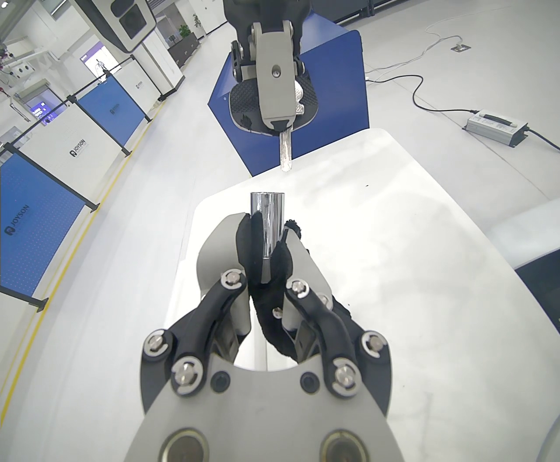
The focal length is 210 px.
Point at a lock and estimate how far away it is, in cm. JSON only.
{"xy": [266, 205], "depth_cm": 11.7}
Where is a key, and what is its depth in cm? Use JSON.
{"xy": [286, 151], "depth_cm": 14.1}
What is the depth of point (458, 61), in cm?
152.8
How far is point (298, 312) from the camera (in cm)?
8.0
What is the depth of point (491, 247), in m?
0.29
